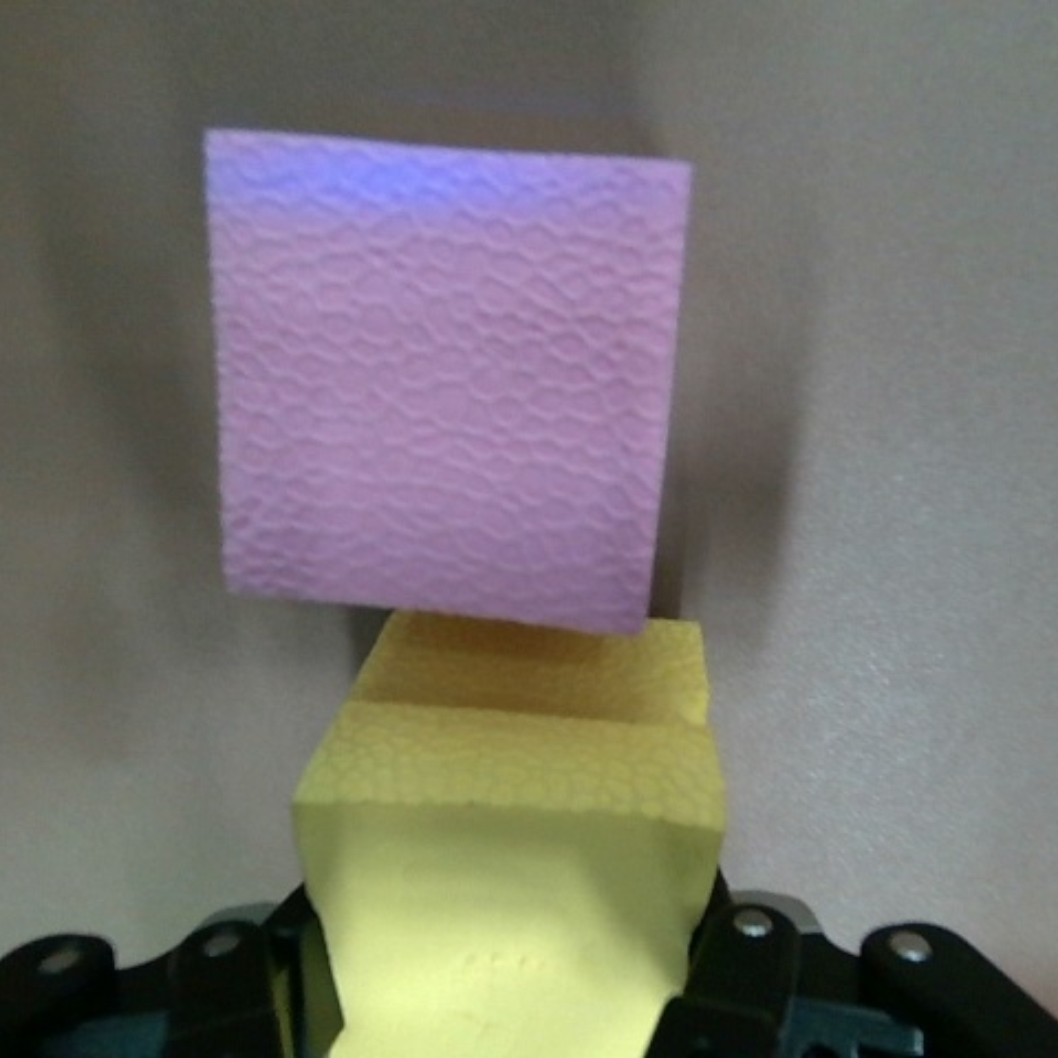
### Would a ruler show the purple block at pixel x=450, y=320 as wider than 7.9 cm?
No

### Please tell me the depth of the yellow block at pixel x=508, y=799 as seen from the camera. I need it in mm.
Approximately 112 mm

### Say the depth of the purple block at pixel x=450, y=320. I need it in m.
Approximately 0.103 m

